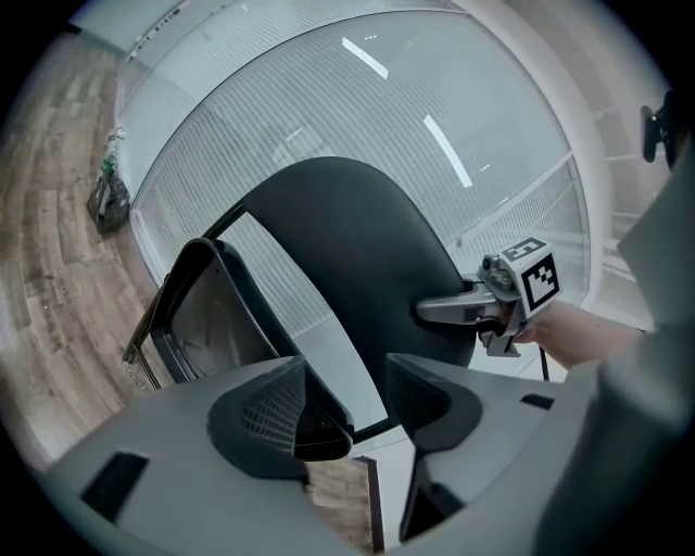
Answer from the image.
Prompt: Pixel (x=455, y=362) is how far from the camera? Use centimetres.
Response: 20.8 cm

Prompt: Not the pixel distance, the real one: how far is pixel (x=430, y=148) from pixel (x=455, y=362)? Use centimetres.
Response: 64.1 cm

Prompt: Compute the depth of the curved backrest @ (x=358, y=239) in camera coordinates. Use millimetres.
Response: 214 mm

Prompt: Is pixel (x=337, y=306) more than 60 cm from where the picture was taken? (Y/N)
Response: N

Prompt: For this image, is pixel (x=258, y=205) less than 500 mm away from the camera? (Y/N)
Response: Y

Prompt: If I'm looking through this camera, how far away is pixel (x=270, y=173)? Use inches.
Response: 18.4 in

